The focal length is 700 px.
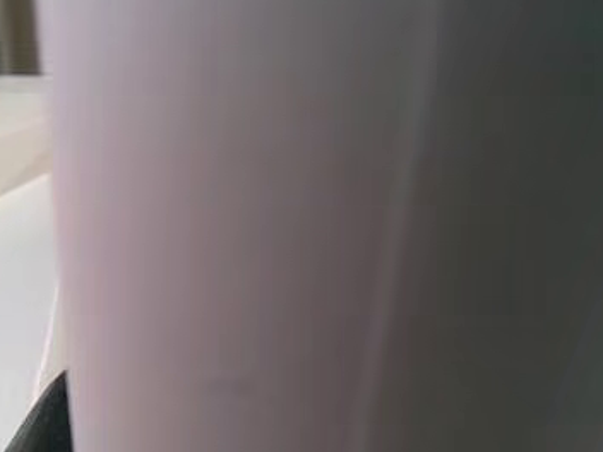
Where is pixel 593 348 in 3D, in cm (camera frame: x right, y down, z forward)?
(2.1, 0.9, 5.1)

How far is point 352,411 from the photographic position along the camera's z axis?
0.05m

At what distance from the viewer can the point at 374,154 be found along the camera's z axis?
45 mm

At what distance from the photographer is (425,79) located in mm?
44

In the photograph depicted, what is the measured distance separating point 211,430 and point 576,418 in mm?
27

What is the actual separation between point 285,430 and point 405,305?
1.3 centimetres

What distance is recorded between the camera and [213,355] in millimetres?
51

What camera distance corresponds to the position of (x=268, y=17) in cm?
4.3

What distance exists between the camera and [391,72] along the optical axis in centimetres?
4.4

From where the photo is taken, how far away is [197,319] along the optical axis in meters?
0.05

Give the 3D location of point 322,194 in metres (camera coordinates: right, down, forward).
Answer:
(0.001, -0.002, 0.046)

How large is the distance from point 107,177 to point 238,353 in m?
0.02

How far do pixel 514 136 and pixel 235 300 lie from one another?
0.02 metres

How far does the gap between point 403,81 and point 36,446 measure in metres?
0.05

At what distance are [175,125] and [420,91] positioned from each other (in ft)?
0.05

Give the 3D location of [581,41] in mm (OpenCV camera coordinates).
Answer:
(16, -11, 44)

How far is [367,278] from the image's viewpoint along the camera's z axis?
0.05m

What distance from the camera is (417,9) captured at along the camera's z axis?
0.141 ft
